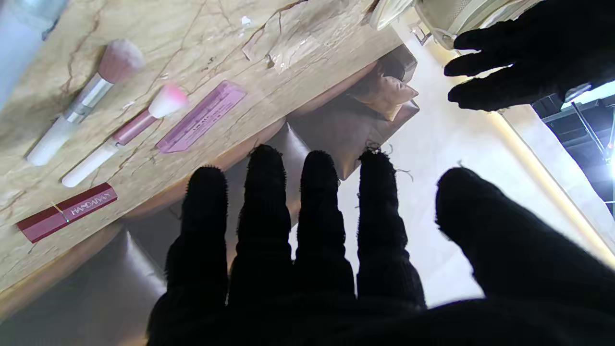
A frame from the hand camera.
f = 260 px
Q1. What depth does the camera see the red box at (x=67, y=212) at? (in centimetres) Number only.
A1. 27.6

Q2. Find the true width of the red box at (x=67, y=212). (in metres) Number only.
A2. 0.024

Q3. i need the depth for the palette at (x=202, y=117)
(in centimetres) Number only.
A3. 29.8

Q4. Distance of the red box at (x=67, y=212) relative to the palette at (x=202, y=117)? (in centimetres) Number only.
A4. 17.3

